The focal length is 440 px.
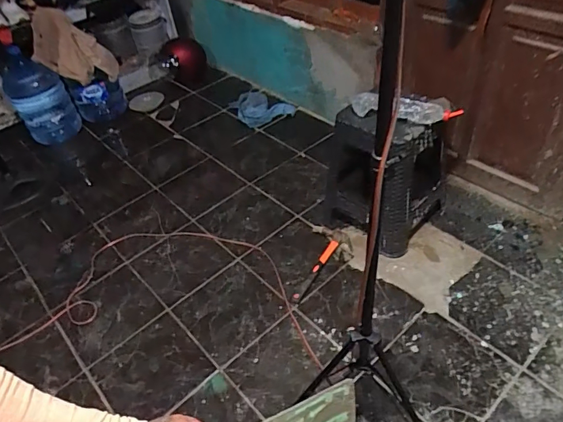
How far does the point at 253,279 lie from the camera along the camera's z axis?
5.130 feet

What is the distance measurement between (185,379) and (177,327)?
18.0 cm

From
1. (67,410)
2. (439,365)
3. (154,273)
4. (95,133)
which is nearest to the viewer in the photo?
(67,410)

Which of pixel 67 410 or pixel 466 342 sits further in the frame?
pixel 466 342

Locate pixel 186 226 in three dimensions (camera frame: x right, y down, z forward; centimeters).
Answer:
(-38.6, 6.4, 179.5)

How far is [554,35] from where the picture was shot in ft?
4.292

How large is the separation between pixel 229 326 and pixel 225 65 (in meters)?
1.815

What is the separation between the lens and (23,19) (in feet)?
7.175

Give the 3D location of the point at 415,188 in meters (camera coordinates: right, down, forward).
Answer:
(0.492, -0.081, 1.627)

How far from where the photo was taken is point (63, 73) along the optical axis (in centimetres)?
225.0

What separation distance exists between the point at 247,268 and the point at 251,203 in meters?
0.355

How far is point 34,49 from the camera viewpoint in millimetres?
2201

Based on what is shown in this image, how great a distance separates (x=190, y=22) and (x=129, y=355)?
2.036 meters

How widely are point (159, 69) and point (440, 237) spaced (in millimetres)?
1913

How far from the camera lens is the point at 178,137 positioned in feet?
7.704

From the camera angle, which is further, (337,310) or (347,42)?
(347,42)

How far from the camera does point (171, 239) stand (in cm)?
176.3

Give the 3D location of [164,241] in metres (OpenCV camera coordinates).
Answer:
(-0.459, 0.121, 1.742)

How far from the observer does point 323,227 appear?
171.5cm

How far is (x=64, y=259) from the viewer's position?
1757 mm

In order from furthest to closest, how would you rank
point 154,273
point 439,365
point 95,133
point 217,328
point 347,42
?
point 95,133 → point 347,42 → point 154,273 → point 217,328 → point 439,365

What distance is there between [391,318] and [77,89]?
188.7cm

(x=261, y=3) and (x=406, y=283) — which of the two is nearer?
(x=406, y=283)
